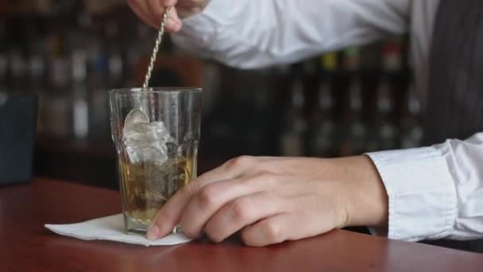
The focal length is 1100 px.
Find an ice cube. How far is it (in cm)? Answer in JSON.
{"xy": [146, 142], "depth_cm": 97.6}
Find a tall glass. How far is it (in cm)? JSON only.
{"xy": [153, 148], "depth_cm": 97.5}
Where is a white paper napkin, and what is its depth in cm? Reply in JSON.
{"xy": [112, 231], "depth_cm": 97.9}
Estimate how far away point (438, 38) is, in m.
1.293
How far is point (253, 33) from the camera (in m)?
1.441
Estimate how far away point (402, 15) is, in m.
1.433
